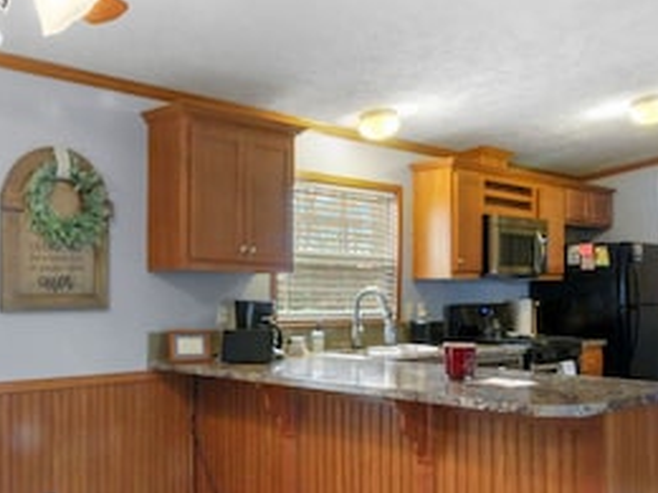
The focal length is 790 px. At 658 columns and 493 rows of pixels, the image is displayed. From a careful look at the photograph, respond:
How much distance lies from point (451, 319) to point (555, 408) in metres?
3.70

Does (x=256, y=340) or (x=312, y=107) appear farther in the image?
(x=312, y=107)

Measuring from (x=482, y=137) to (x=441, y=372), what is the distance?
2822mm

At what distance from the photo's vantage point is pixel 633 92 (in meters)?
5.34

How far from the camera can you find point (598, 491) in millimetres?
2776

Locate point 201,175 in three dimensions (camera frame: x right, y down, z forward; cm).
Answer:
(-67, -36, 410)

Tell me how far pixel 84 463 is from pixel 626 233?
18.7ft

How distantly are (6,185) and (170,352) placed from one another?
1224 millimetres

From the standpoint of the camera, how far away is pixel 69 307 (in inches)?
148

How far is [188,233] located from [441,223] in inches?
95.7

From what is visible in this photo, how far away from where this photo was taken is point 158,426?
4123 millimetres

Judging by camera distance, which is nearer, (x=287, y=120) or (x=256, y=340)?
(x=256, y=340)

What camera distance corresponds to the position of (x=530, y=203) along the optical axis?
6.72 meters

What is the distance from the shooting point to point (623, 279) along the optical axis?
7.04 meters

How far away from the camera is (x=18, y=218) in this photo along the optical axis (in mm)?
3589

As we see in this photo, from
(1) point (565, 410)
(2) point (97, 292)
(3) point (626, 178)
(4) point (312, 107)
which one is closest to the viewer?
(1) point (565, 410)

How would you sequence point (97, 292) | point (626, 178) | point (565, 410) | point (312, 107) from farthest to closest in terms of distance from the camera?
point (626, 178), point (312, 107), point (97, 292), point (565, 410)

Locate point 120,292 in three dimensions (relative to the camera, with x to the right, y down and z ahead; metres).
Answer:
(-1.10, 0.24, 4.02)

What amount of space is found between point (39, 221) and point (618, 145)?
15.9 ft

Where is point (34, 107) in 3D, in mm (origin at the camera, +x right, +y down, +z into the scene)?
(-1425, -666, 3734)

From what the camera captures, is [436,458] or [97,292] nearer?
[436,458]

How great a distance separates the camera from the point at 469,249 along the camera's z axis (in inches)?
235

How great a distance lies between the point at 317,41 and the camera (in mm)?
3892
